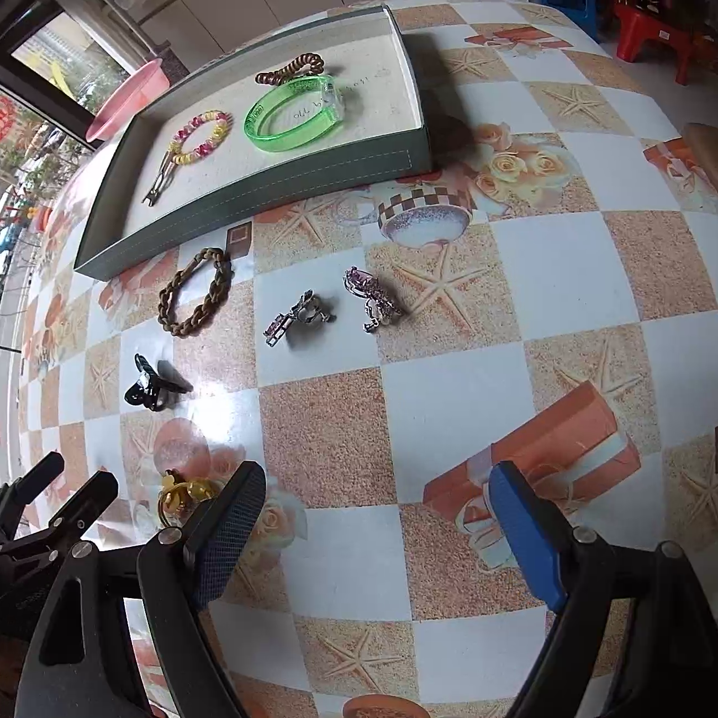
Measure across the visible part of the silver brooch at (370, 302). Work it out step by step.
Actual size ≈ 3.1 cm
Endpoints: (346, 270), (386, 324)
Apparent size = sqrt((386 - 346)^2 + (324 - 270)^2) = 67 px
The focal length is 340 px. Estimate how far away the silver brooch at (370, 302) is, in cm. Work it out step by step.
Distance from the camera = focal length * actual size / apparent size = 340 * 3.1 / 67 = 15.7 cm
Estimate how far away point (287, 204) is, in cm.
18.1
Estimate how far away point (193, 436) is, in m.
0.178
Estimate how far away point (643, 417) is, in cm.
12.3
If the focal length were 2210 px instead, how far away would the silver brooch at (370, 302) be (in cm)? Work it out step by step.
Distance from the camera = focal length * actual size / apparent size = 2210 * 3.1 / 67 = 102.3 cm
